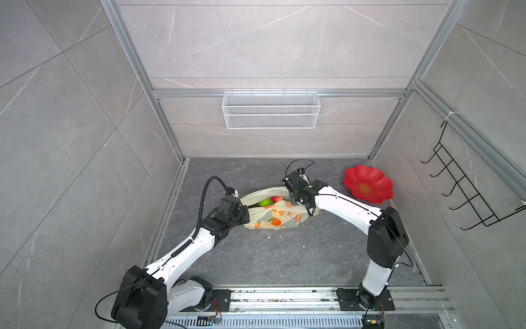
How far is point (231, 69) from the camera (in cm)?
86.6
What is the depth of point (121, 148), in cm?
76.7
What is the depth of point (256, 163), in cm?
121.0
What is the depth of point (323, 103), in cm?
99.8
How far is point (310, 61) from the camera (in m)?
0.840
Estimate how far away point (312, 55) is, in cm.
82.6
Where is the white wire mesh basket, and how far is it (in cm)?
(251, 107), 98.7 cm
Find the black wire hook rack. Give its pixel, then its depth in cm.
(488, 217), 59.4 cm
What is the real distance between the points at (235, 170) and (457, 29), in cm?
110.4
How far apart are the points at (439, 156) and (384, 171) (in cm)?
35.1
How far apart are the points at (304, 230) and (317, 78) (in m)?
0.696
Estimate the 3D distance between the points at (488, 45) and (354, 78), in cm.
40.6
